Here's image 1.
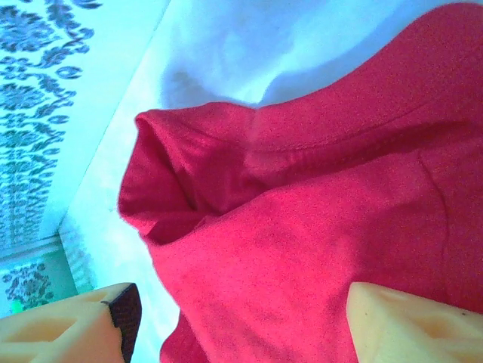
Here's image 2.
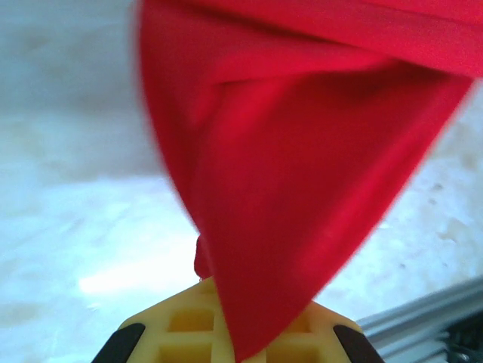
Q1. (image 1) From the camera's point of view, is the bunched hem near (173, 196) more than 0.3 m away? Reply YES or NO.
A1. NO

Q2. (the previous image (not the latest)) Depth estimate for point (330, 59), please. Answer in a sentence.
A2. Along the camera's viewing axis, point (330, 59) is 0.103 m out.

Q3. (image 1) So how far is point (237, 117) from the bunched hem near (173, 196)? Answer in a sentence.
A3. The real-world distance between point (237, 117) and the bunched hem near (173, 196) is approximately 0.054 m.

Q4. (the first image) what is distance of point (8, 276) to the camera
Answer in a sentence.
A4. The range from the camera to point (8, 276) is 0.567 m.

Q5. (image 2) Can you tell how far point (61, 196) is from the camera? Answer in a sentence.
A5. Point (61, 196) lies at roughly 0.185 m from the camera.

